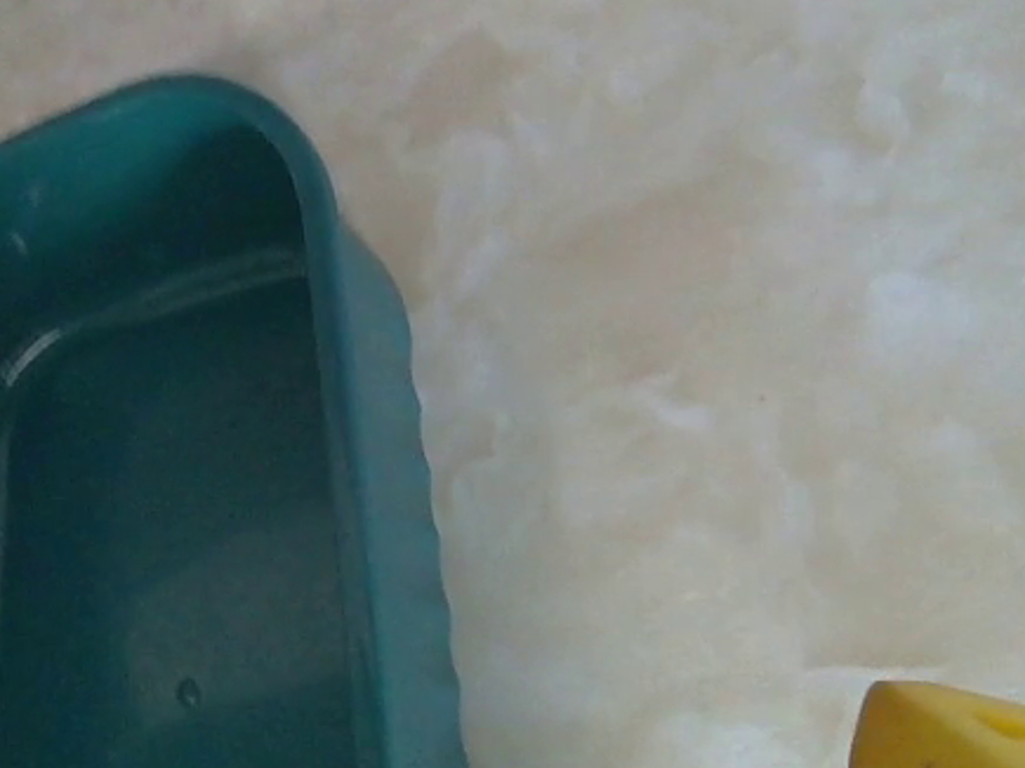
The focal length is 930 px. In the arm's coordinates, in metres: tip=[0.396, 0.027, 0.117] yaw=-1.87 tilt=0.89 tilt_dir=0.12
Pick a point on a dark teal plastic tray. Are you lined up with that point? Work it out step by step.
Dark teal plastic tray: pixel (83, 474)
Where the gripper would land if lowered vertically: (638, 717)
Gap right in the image: about -0.145 m
Gap up in the image: about 0.063 m
Image right, in the arm's axes = (cos(yaw), sin(yaw)) = (cos(-1.87), sin(-1.87)) = (-0.295, -0.956)
Image up, in the arm's axes = (-sin(yaw), cos(yaw)) = (0.956, -0.295)
Move = gap right * image right + gap up * image up = -0.145 * (-0.295, -0.956) + 0.063 * (0.956, -0.295) = (0.103, 0.120) m
Target = tip + move = (0.396, 0.027) + (0.103, 0.120) = (0.499, 0.147) m
Length of the move = sqrt(0.103^2 + 0.120^2) = 0.158 m
Lined up (within 0.02 m)? 0.158 >= 0.02, so no
